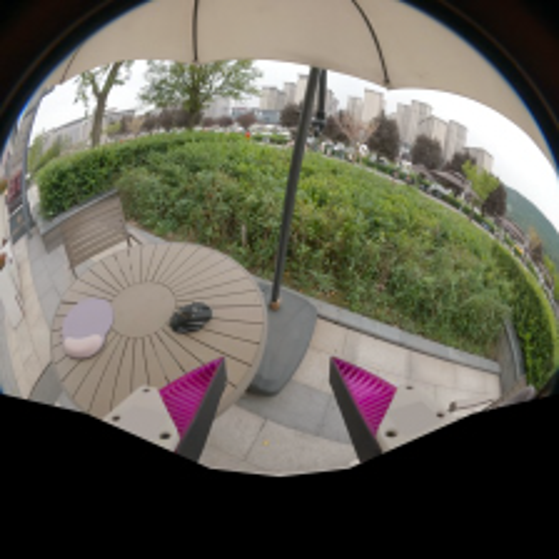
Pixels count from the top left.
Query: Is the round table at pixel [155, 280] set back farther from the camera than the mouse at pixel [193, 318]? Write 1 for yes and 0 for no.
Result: 1
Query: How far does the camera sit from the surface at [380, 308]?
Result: about 189.1cm
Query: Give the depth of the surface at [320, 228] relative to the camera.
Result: about 184.0cm
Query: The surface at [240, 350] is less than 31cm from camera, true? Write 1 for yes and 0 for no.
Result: 0
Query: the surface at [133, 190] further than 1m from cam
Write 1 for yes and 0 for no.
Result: 1
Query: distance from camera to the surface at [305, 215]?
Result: about 180.7cm
